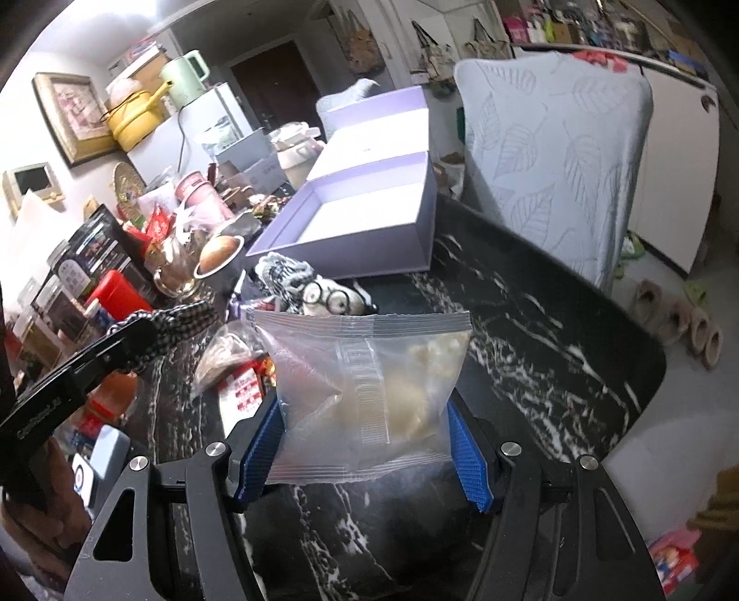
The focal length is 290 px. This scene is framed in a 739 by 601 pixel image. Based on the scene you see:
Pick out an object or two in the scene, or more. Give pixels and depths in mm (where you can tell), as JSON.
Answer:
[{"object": "checkered cloth", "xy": [183, 323], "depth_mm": 163}, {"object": "table", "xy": [530, 333], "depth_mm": 197}, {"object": "open lavender box", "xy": [360, 222]}, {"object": "clear zip bag", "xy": [369, 375]}]

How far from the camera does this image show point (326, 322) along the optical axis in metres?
0.101

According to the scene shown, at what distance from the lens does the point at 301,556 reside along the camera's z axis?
0.464ft

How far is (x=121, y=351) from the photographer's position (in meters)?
0.114

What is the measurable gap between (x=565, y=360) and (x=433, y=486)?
130mm

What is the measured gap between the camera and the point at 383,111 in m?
0.507

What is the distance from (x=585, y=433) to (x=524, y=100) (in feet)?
1.838

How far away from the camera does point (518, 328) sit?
20.5 cm

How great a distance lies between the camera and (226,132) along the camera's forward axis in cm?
67.0

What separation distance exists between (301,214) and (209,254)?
16.4cm

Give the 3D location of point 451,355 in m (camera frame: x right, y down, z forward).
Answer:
(0.035, 0.016, 0.108)

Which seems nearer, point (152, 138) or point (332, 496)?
point (332, 496)

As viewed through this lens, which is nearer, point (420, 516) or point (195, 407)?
point (420, 516)

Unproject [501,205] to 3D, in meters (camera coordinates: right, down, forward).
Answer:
(0.283, -0.228, 0.506)

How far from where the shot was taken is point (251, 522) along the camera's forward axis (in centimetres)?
16.8

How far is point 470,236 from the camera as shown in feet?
0.985

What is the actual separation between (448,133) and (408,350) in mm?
2312
